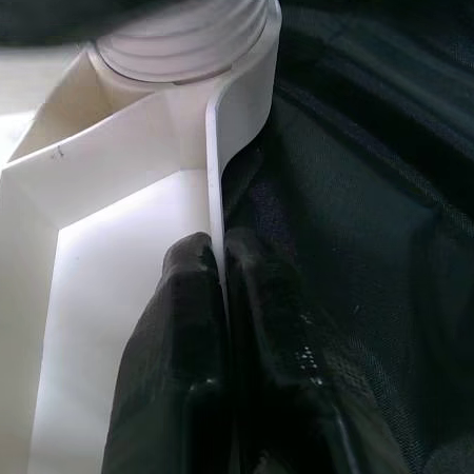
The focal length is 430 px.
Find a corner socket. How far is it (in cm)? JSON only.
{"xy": [180, 42], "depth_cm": 10.3}
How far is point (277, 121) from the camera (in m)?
0.142
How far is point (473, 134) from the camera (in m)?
0.125
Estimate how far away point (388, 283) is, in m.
0.114
